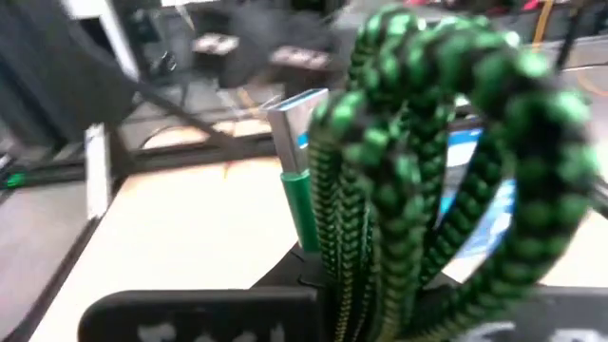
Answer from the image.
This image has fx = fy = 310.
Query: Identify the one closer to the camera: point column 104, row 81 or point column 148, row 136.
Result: Point column 104, row 81
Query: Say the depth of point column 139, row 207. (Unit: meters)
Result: 0.492 metres
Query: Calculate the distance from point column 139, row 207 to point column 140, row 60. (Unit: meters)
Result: 3.274 metres
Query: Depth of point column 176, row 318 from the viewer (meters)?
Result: 0.035 metres
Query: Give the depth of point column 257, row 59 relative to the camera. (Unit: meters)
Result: 0.249 metres
